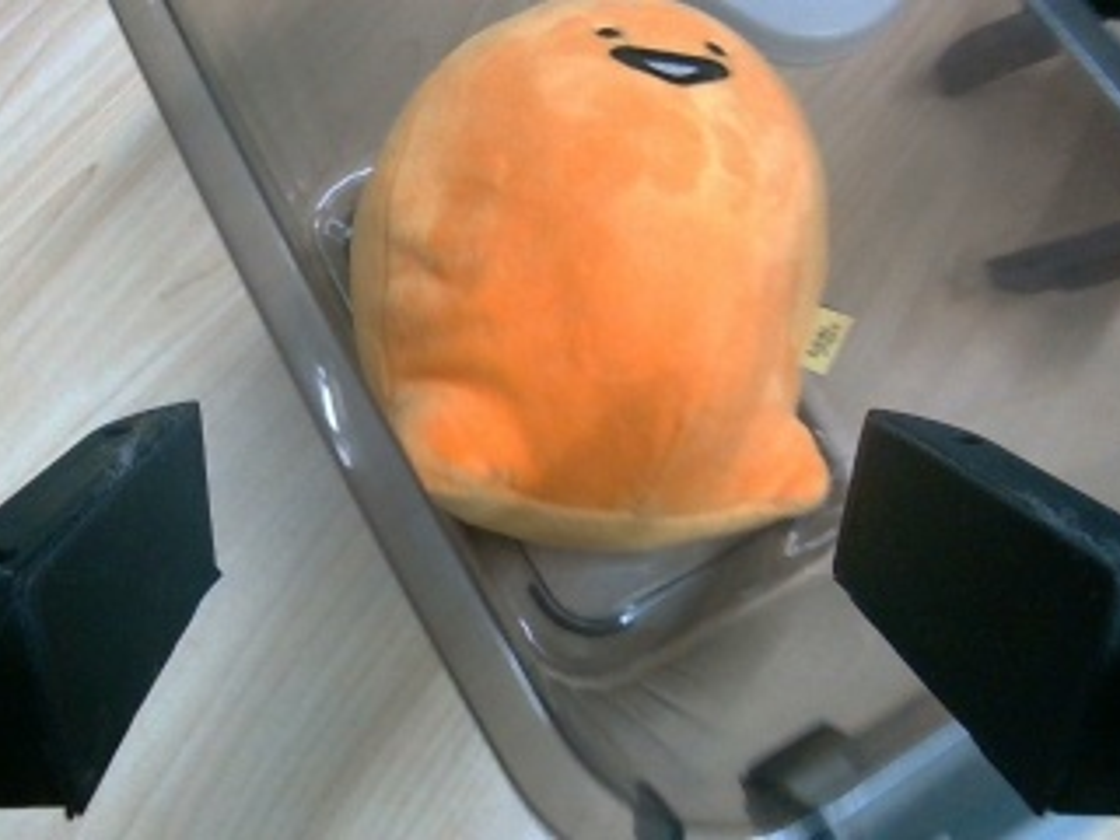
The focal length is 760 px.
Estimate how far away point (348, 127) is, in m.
0.288
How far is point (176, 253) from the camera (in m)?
0.273
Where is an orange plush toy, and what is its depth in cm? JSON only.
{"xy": [593, 236], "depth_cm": 15.6}
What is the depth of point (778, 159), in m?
0.166
